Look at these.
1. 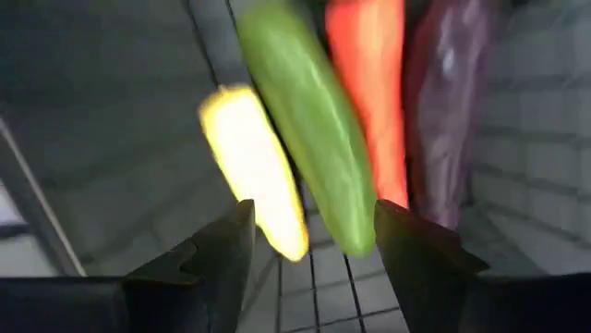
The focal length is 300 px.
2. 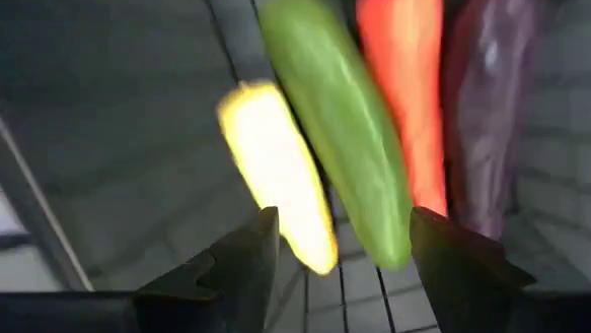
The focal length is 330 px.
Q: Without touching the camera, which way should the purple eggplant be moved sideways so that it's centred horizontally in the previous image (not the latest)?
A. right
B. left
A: B
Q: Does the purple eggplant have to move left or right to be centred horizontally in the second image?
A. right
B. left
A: B
